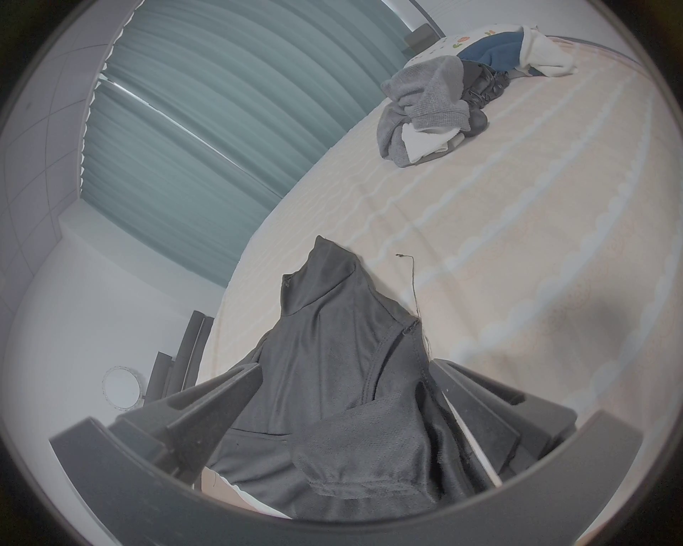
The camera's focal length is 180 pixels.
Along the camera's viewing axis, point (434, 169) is 0.239 m out.
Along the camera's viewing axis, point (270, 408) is 0.225 m out.
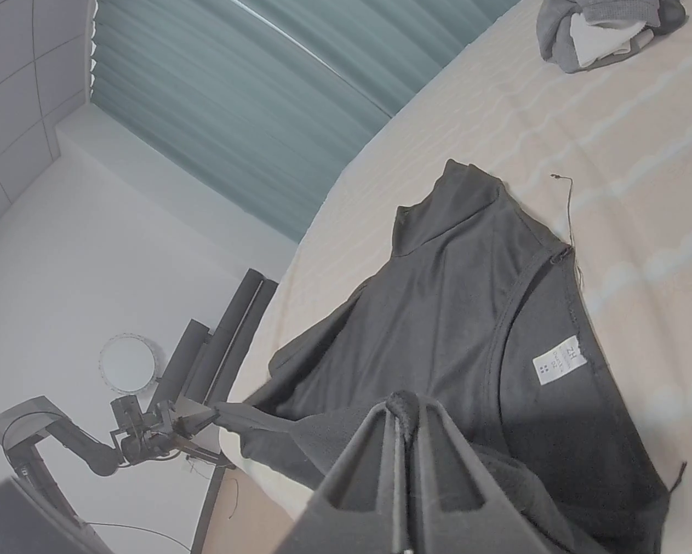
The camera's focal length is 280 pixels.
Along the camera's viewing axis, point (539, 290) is 0.168 m out.
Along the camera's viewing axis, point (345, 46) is 1.289 m out.
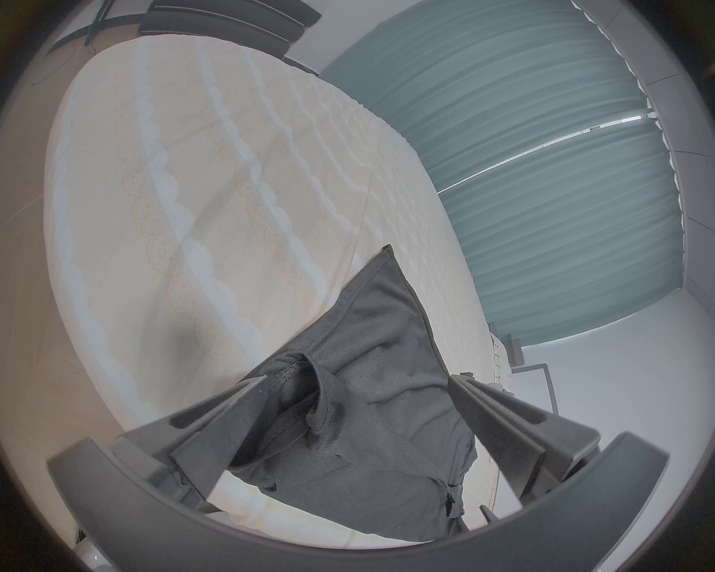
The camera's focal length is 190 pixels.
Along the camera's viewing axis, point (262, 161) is 0.153 m out.
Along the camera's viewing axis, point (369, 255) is 0.249 m out.
